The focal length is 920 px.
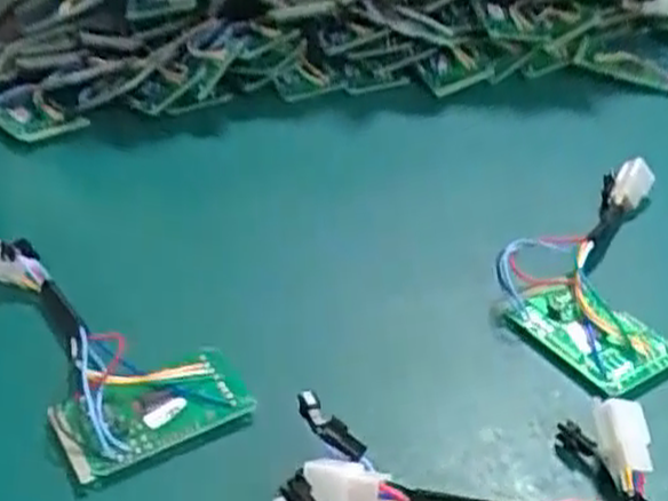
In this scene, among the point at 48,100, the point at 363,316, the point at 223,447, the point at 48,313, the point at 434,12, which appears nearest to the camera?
the point at 223,447

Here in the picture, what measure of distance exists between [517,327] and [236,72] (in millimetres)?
322

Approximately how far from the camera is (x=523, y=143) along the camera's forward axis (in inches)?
24.16

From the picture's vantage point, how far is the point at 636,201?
524 millimetres

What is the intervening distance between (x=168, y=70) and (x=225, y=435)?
331 millimetres

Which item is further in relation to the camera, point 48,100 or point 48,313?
point 48,100

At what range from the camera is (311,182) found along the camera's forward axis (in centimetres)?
70.6

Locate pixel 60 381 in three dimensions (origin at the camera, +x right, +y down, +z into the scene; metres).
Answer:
(-0.129, 0.062, 0.439)

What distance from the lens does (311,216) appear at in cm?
73.9

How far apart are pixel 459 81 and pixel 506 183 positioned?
8.3 centimetres

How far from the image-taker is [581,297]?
46.6 centimetres

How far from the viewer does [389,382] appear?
0.868 meters

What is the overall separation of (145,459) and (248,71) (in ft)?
1.147

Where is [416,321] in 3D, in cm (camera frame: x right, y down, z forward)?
(7.6, 6.6, 83.6)

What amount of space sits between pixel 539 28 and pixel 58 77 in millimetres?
343

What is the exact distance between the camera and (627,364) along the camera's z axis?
416 millimetres

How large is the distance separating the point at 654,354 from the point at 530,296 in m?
0.069

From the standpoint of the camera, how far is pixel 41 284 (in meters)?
0.497

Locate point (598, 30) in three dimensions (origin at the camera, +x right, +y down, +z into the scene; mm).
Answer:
(194, -161, 662)

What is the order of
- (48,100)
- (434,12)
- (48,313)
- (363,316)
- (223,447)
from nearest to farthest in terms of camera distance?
(223,447) < (48,313) < (434,12) < (48,100) < (363,316)

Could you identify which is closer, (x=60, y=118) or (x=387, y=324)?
(x=60, y=118)

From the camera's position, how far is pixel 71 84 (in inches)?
26.43
